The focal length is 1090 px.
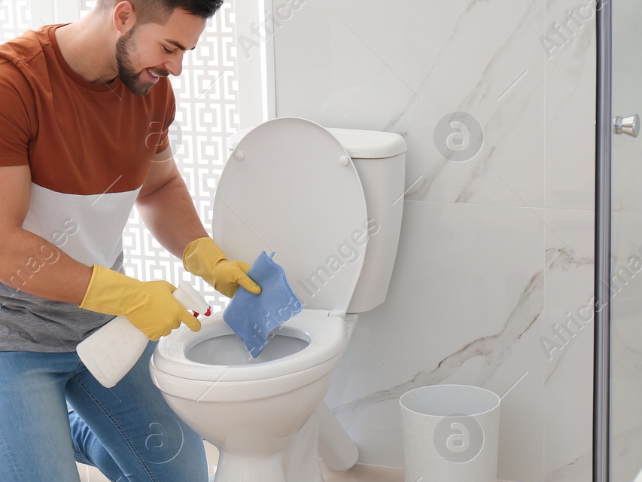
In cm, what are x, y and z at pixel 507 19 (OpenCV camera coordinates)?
(38, -45, 224)

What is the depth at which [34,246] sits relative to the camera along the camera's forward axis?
1.94 metres

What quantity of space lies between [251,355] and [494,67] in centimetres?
77

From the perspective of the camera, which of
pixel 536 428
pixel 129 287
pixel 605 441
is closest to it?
pixel 605 441

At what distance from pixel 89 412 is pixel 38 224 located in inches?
17.1

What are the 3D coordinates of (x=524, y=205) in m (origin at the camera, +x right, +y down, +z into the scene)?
(0.43, -0.07, 2.30)

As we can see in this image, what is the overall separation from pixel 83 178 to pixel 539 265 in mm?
957

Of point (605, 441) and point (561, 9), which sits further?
point (561, 9)

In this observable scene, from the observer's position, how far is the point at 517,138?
89.9 inches

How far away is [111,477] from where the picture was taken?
2337mm

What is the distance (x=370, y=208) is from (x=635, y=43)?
963 mm

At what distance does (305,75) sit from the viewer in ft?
8.02

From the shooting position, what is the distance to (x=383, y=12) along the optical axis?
2.34m

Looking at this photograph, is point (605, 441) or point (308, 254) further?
point (308, 254)

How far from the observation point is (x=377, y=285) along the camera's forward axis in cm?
234

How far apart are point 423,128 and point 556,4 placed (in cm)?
37

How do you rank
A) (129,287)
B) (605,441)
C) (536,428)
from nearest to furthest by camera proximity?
1. (605,441)
2. (129,287)
3. (536,428)

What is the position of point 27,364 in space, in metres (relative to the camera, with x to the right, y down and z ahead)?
(-0.57, 0.24, 2.10)

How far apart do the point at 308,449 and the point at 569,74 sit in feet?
3.04

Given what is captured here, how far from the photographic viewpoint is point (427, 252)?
7.89 feet

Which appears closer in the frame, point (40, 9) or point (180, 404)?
point (180, 404)

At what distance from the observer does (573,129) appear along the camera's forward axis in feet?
7.32

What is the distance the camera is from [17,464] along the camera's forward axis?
2.07 meters
